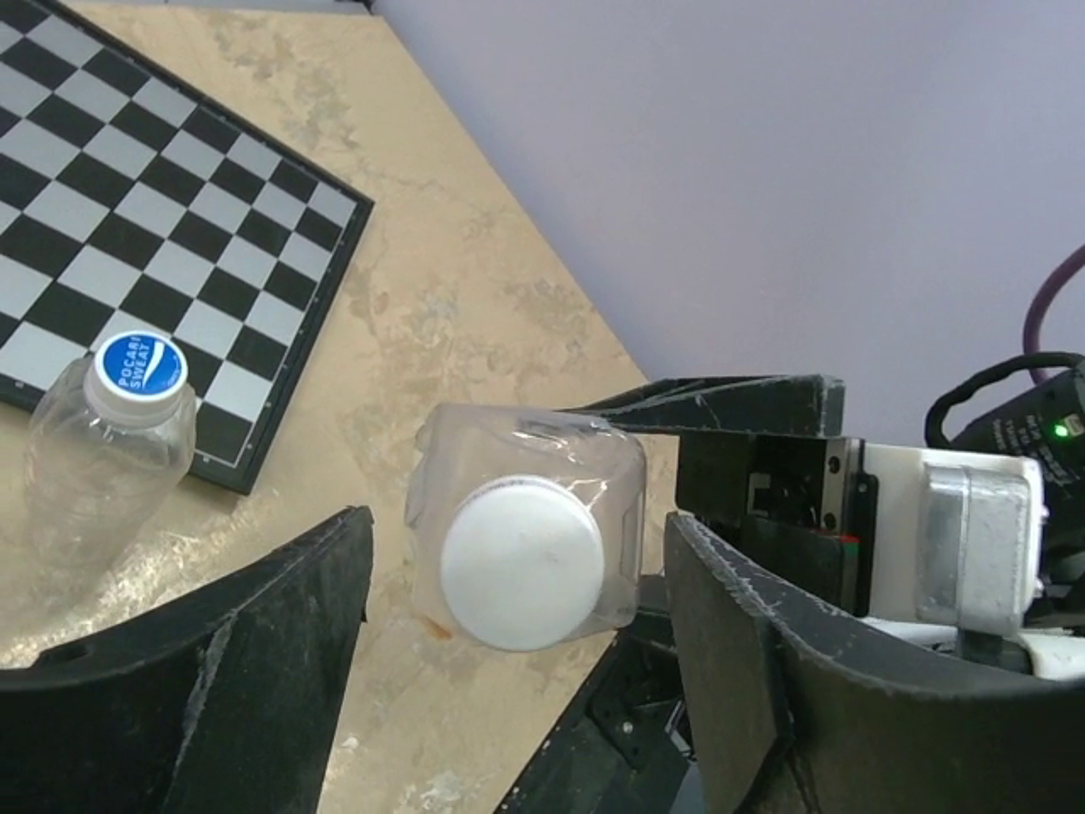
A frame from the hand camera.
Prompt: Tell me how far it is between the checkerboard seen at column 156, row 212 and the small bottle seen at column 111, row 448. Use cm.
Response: approx. 29.3 cm

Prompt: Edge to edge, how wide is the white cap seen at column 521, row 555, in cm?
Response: approx. 3.8 cm

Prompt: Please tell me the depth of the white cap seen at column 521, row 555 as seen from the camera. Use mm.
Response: approx. 154 mm

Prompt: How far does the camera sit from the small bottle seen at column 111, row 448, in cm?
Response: approx. 25.5 cm

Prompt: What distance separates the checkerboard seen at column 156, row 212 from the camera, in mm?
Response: approx. 473 mm

